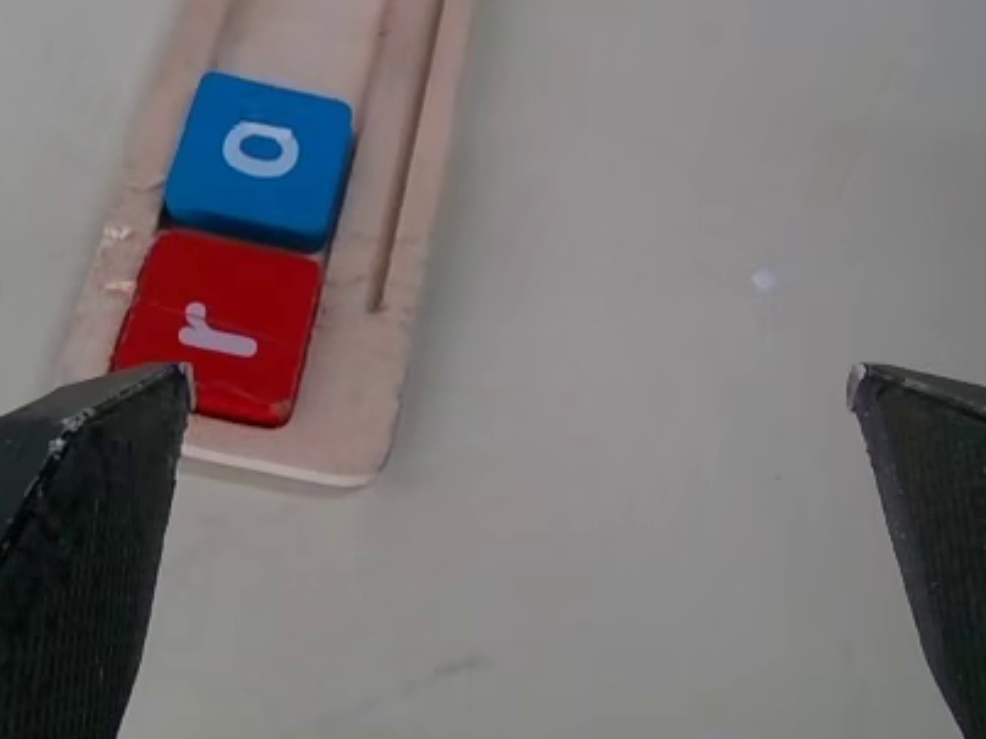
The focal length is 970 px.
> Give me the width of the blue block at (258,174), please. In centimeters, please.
The real-world width of the blue block at (258,174) is close to 3.0 centimeters.
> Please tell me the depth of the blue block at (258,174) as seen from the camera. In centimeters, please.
The blue block at (258,174) is at a depth of 17.4 centimeters.
